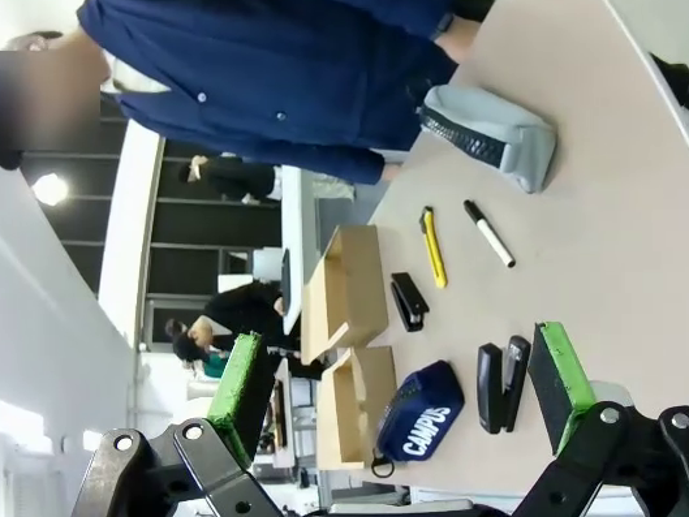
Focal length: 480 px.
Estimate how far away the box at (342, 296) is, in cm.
104.9
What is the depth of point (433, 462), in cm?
71.9
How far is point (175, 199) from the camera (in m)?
6.50
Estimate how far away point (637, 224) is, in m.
0.37
